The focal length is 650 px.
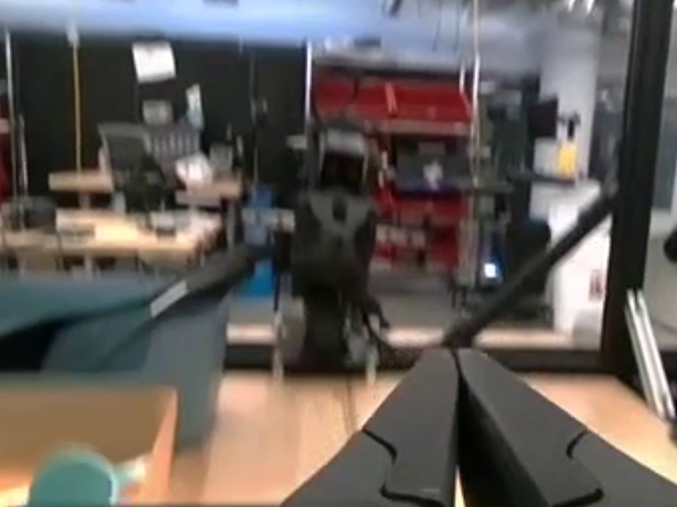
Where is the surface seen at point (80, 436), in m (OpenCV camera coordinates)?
(-0.204, 0.146, 0.529)

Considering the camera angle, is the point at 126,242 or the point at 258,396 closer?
the point at 258,396

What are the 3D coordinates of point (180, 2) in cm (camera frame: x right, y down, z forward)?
(-117.8, -189.1, 504.5)

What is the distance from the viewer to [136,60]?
5.07 m

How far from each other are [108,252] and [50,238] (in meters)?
0.22

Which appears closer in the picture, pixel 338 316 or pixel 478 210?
pixel 338 316

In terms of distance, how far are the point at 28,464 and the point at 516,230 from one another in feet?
12.76

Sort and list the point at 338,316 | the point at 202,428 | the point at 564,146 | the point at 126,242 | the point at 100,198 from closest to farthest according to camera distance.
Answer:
the point at 202,428, the point at 338,316, the point at 126,242, the point at 564,146, the point at 100,198

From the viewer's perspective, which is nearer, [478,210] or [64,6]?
[478,210]

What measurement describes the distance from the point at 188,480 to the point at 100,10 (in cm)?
521.0

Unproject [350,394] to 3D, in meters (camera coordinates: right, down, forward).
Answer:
(0.014, 0.156, 0.714)

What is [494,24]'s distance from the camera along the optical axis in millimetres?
4958

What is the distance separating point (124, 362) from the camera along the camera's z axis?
2.137 feet

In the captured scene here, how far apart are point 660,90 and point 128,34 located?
4971mm

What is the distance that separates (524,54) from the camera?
495.4 cm

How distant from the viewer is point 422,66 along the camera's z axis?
495.7 cm

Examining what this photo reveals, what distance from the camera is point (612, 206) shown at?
2.433 feet

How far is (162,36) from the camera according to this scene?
199.37 inches

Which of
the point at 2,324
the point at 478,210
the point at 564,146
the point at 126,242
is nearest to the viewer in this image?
the point at 2,324

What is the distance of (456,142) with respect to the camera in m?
4.83

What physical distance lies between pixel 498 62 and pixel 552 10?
23.13 inches

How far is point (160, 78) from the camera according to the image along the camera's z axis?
508.1 centimetres

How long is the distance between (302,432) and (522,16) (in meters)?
4.99
